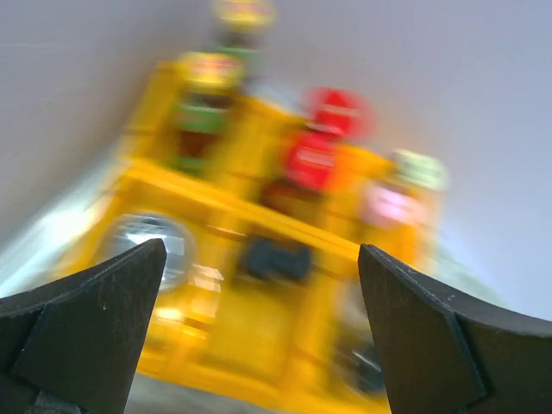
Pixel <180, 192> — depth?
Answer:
Its depth is about 33.9 cm.
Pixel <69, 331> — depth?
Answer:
Its depth is about 8.1 cm.
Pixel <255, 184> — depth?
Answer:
Its depth is about 37.3 cm.
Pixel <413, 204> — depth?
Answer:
Its depth is about 39.2 cm.
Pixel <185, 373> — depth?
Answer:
Its depth is about 31.5 cm.
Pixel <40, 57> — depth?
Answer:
Its depth is about 23.8 cm.
